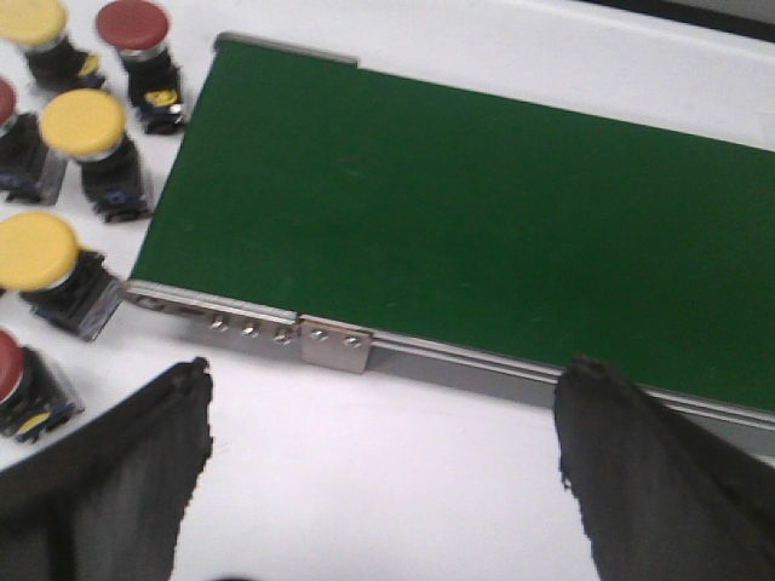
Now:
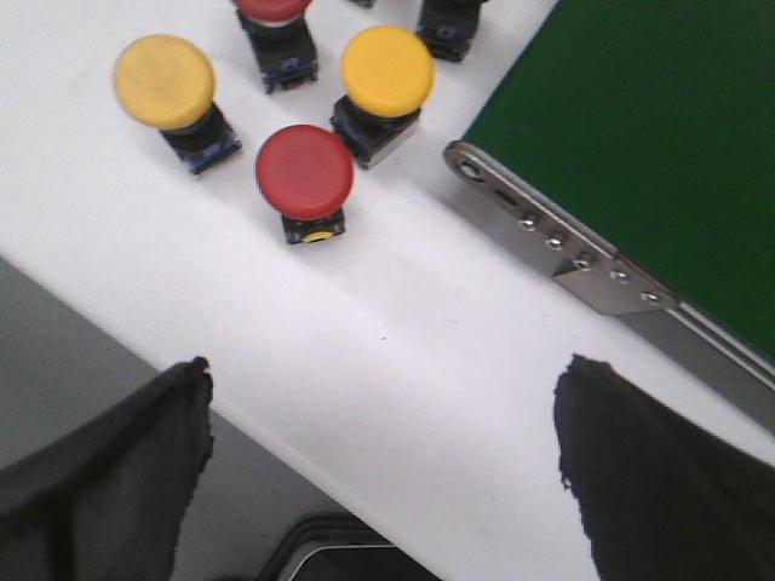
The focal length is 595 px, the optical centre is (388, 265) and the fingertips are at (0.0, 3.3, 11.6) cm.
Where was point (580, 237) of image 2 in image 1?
[260, 317]
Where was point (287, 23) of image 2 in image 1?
out of view
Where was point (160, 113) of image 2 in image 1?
out of view
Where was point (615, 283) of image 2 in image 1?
[322, 342]
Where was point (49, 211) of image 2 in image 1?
out of view
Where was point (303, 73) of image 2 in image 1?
out of view
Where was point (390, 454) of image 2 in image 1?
out of view
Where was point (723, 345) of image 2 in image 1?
[430, 352]
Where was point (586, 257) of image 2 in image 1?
[282, 331]
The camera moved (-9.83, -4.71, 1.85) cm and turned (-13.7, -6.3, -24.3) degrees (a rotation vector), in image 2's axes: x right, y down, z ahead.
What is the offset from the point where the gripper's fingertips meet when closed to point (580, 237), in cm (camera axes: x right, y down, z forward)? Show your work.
Match in image 1: (260, 317)
Lens distortion: small
With the camera's turn undone = (260, 317) rotated by (13.7, 6.3, 24.3) degrees = (344, 134)
Disparity in x = 344 - 580 = -236 px
Pixels from centre = 344 - 388 = -44 px
Depth = (focal length * move right - pixels from centre * move ahead) / disparity = (595 * (-9.83) - (-44) * 1.85) / (-236) = (-5848.85 - (-81.4)) / (-236) = -5767.45 / (-236) = 24.4 cm
Right of the camera = (x - centre x) * depth / focal length = (580 - 388) * 24.4 / 595 = 7.9 cm
Down from the camera = (y - centre y) * depth / focal length = (237 - 265) * 24.4 / 595 = -1.1 cm
Offset = (right, down, depth) - fingertips = (7.9, -1.1, 24.4) - (0.0, 3.3, 11.6) = (7.9, -4.4, 12.8) cm
Would the fingertips close on that exact spot? no
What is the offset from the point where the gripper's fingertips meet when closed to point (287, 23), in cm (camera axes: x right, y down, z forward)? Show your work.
Match in image 1: out of view, so can't triangulate
Depth by eye ≈ 25.2 cm
Right of the camera = (x - centre x) * depth / focal length = (287 - 388) * 25.2 / 595 = -4.3 cm
Down from the camera = (y - centre y) * depth / focal length = (23 - 265) * 25.2 / 595 = -10.2 cm
Offset = (right, down, depth) - fingertips = (-4.3, -10.2, 25.2) - (0.0, 3.3, 11.6) = (-4.3, -13.5, 13.6) cm
Would the fingertips close on that exact spot? no
